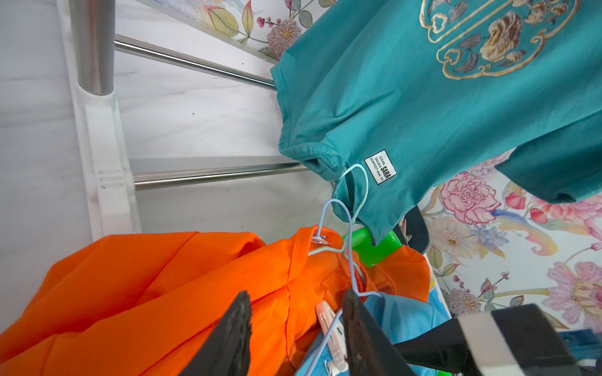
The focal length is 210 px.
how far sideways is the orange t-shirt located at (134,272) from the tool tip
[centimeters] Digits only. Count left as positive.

10.3

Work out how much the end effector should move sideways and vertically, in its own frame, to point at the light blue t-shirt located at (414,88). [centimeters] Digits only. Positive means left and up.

[-17.6, 6.4]

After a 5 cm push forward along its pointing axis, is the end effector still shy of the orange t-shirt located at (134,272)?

No

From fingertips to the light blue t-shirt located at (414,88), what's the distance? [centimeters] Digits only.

33.8

